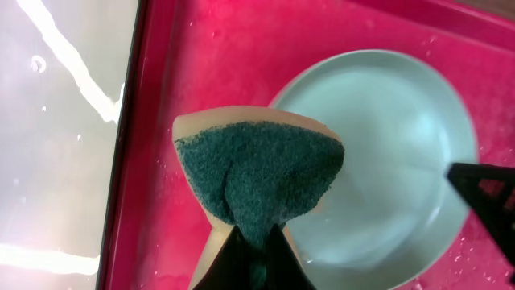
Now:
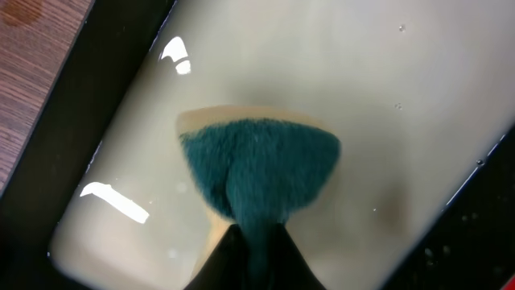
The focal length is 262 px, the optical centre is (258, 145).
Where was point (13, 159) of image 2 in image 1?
out of view
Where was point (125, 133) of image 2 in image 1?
out of view
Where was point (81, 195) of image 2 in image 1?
out of view
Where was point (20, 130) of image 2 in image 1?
out of view
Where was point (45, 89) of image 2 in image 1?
out of view
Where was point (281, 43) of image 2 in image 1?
out of view
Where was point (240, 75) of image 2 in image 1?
out of view
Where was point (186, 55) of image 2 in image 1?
out of view
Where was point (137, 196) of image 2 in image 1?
out of view
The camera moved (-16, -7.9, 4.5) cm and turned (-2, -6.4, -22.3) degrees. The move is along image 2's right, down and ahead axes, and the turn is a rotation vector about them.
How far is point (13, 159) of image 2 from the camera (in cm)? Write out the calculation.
In image 1: out of view, so can't triangulate
Depth ≈ 13.8 cm
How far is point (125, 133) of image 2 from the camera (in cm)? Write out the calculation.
In image 1: out of view, so can't triangulate
Depth ≈ 13.2 cm
